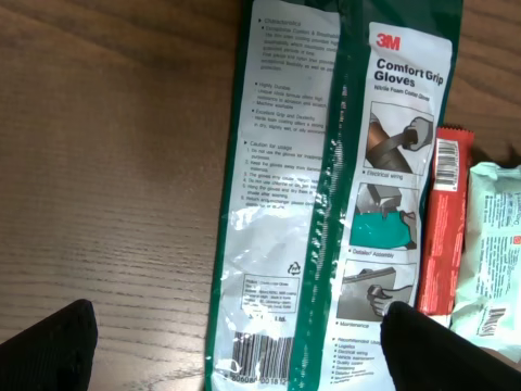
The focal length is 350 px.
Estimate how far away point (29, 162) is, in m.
0.198
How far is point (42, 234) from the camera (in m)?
0.204
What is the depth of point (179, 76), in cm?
20.3
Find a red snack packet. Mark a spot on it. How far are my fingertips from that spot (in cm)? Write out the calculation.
Where the fingertips would meet: at (233, 320), depth ≈ 9.5 cm
Red snack packet: at (449, 163), depth ≈ 22.2 cm
Forward = object depth − fingertip depth = 22.2 − 9.5 = 12.7 cm
Right of the fingertips ≈ 13.6 cm
Down from the fingertips ≈ -5.4 cm
Total distance = √(forward² + right² + down²) = √(12.7² + 13.6² + (-5.4)²) = 19.4 cm
